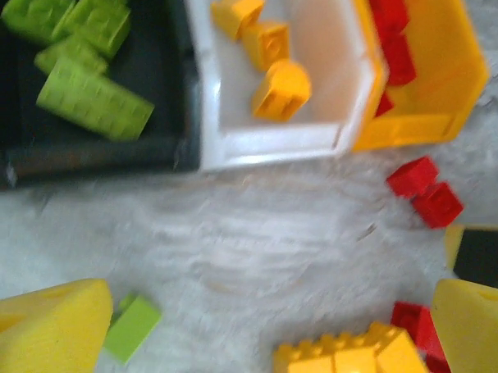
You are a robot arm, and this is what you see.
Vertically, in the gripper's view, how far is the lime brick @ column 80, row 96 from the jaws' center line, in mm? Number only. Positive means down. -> -29
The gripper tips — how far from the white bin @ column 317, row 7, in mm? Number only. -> 246
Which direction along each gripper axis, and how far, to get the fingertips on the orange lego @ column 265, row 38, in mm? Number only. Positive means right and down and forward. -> -5, -60, 219
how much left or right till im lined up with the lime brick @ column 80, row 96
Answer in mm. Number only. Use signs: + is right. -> -124
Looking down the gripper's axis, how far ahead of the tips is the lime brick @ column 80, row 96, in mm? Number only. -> 140
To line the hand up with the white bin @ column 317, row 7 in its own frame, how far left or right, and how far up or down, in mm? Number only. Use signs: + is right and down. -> 38, -84
